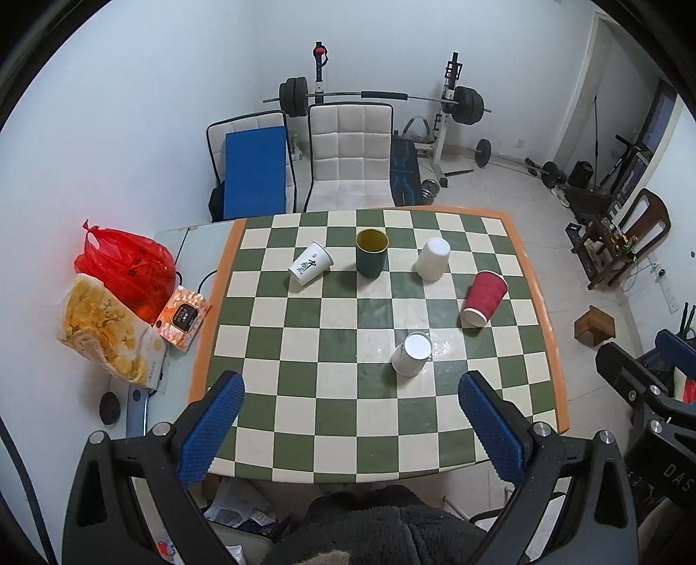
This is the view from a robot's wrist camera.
> How far do you reckon the green-and-cream checkered table near (305, 435) is from the red ribbed cup near (484, 298)?
A) 114.7 cm
B) 27.8 cm
C) 44.6 cm
D) 71.5 cm
C)
> how far is the printed white cup near (310, 263) from the spot at pixel (339, 165) in real life
A) 189.2 cm
B) 94.3 cm
B)
> which one closer to camera, the green-and-cream checkered table near (305, 435) or the barbell rack near (440, 130)?
A) the green-and-cream checkered table
B) the barbell rack
A)
> distance from camera to the spot at pixel (443, 81)?
A) 163.4 cm
B) 89.0 cm
A)
> Report the depth value at the printed white cup near (310, 263).
A) 55.3 cm
B) 91.0 cm
A)
> What's the depth to the orange box near (183, 315)?
A) 85.7 cm
B) 149.6 cm
C) 49.1 cm
C)
